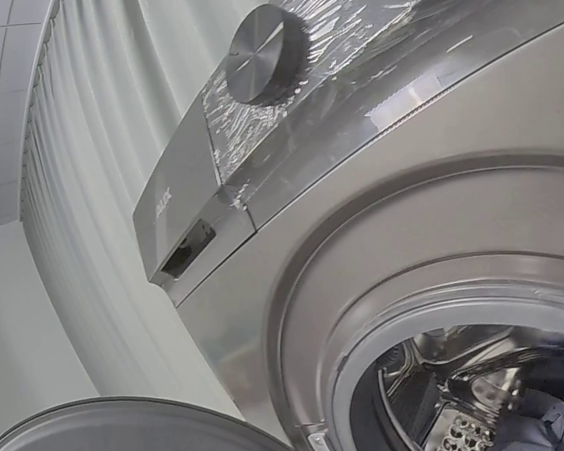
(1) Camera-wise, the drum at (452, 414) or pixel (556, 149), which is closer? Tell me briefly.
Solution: Of the drum at (452, 414) and pixel (556, 149), the shallower in depth is pixel (556, 149).
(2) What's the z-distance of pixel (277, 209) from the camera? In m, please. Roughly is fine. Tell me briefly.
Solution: Pixel (277, 209) is at a depth of 0.24 meters.
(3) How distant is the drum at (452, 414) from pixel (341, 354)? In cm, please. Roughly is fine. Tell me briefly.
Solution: Pixel (341, 354) and the drum at (452, 414) are 40 centimeters apart.
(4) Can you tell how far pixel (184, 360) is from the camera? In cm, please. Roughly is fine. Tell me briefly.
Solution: Measured from the camera, pixel (184, 360) is 163 centimeters away.
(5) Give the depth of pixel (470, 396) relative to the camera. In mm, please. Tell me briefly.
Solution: Pixel (470, 396) appears at a camera distance of 493 millimeters.
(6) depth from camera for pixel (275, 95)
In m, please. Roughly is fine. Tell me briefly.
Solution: Measured from the camera, pixel (275, 95) is 0.21 meters away.
